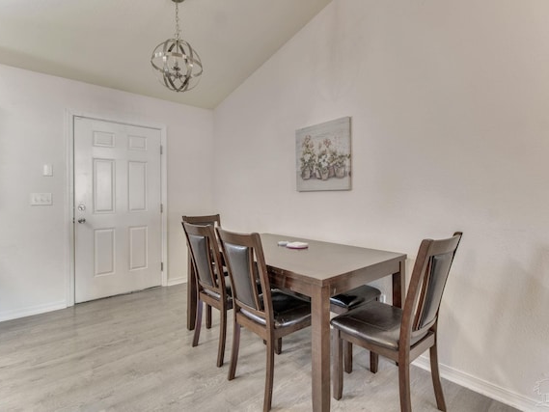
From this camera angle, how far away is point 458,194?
5.58 feet

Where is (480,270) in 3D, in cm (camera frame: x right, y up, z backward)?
(120, -37, -163)

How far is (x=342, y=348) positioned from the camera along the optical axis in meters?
1.59

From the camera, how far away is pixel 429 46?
182 cm

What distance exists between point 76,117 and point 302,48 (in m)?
2.37

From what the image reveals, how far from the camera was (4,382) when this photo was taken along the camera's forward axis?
1760mm

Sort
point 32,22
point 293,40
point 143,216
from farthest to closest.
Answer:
point 143,216 → point 293,40 → point 32,22

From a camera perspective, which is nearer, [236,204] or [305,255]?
[305,255]

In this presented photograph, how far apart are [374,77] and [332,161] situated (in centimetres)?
70

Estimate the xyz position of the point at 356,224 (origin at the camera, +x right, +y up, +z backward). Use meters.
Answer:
(0.65, -0.14, -2.24)

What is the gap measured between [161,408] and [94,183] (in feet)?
7.92

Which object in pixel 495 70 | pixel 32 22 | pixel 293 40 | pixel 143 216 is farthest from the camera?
pixel 143 216

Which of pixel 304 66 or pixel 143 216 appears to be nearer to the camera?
pixel 304 66

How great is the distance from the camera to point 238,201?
11.5ft

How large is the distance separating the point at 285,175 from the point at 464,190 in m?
1.58

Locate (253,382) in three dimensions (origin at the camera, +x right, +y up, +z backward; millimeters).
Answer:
(-127, -1070, -1725)

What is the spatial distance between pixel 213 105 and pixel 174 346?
2.91 metres

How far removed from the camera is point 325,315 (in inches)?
51.8

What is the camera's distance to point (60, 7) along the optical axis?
6.88ft

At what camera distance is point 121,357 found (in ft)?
6.60

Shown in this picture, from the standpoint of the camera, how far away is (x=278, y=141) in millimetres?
2921

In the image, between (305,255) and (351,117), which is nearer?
(305,255)

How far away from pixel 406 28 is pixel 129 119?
2880 millimetres
